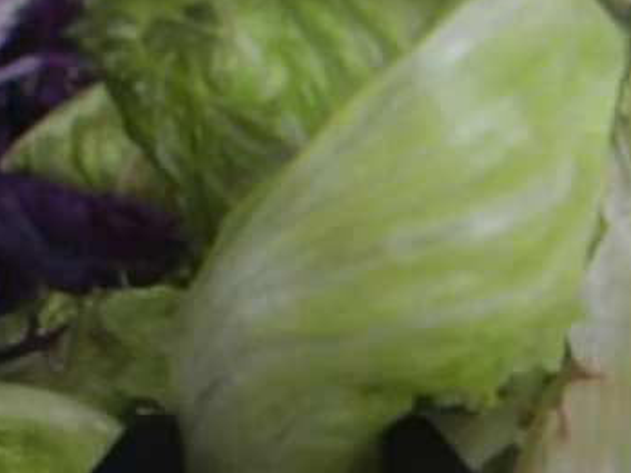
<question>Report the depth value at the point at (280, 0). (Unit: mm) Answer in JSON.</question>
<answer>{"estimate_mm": 103}</answer>
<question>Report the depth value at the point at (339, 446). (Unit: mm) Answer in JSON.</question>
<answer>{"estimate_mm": 103}</answer>
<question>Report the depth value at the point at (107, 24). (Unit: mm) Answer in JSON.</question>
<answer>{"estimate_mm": 107}</answer>
